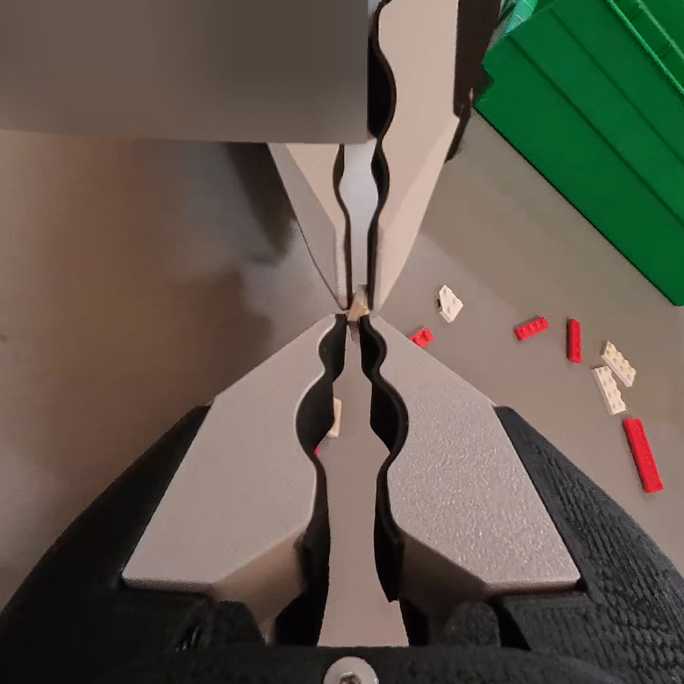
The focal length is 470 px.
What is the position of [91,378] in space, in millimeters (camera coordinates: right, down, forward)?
(-83, 13, 160)

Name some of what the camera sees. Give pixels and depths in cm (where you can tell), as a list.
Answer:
- green bin (645,139): 32.5 cm
- tan plate (358,308)

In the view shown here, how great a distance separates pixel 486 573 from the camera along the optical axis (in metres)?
0.06

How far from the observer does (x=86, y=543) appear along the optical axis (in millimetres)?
70

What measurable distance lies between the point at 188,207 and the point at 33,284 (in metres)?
0.07

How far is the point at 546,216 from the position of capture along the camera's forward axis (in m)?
0.36

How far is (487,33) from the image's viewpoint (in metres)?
0.15

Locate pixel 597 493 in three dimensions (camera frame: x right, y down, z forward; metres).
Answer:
(0.042, 0.025, 0.075)

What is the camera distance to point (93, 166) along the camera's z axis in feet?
0.62

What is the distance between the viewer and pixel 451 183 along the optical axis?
0.31 meters

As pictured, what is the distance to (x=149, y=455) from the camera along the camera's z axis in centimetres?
8.6

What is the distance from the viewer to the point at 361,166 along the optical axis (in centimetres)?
27.1
